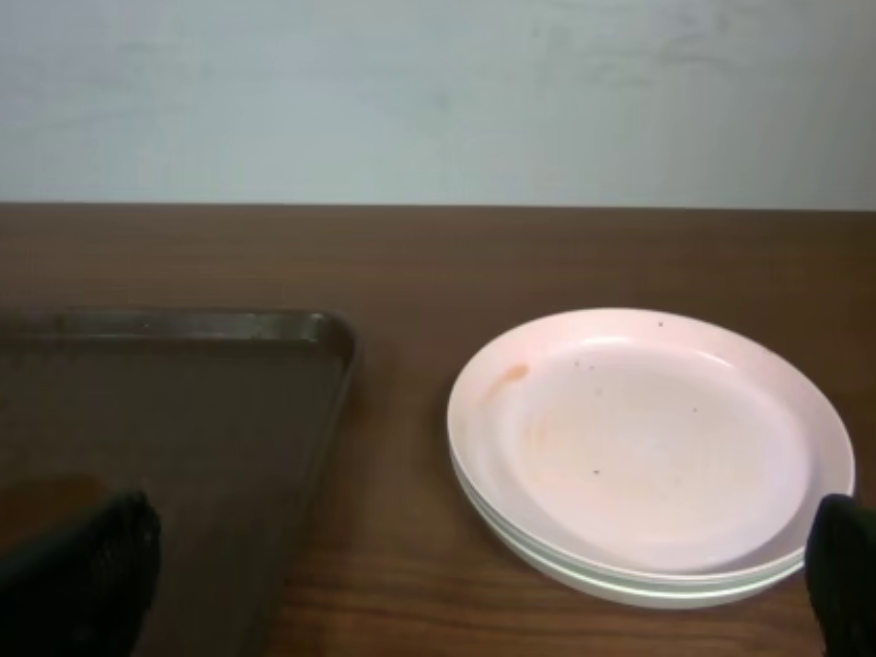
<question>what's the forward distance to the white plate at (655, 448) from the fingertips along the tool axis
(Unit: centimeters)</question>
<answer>18.5</answer>
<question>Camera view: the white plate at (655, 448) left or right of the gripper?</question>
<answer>right</answer>
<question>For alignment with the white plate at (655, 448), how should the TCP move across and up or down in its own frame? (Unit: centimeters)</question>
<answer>right by 8.2 and down by 13.4</answer>
